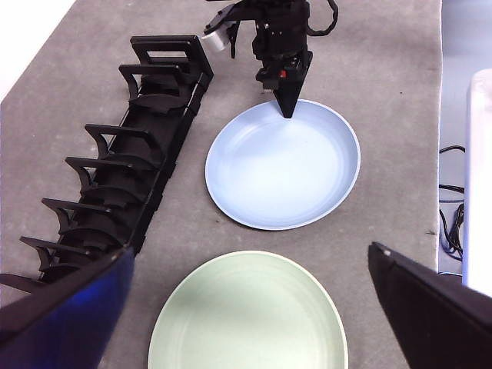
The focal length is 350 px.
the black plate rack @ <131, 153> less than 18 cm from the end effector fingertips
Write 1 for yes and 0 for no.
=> 0
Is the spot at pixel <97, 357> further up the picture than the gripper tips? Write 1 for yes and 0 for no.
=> 0.
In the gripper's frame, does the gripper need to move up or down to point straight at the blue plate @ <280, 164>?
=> Down.
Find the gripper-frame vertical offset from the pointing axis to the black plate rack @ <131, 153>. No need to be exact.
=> 6 cm down.
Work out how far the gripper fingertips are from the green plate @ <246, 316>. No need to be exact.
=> 27 cm.
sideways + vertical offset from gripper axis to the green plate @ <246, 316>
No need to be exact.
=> 1 cm left, 19 cm down.
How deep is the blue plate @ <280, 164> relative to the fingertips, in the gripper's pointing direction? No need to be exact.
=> 33 cm.
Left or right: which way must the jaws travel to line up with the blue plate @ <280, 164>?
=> Right.
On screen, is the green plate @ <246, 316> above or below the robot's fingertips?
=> Below.
